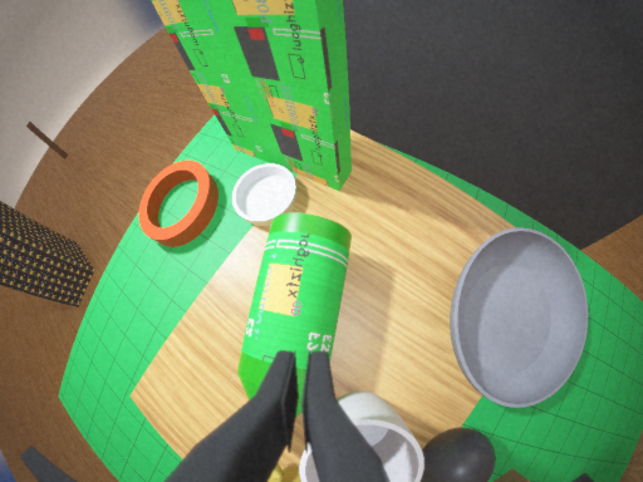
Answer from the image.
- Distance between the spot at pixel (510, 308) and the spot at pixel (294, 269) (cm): 20.6cm
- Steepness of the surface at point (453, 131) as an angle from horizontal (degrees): 90°
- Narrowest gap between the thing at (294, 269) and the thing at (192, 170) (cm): 9.1cm
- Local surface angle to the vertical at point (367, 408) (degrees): 1°
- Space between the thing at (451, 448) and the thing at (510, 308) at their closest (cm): 2.7cm
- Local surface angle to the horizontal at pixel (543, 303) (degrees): 2°
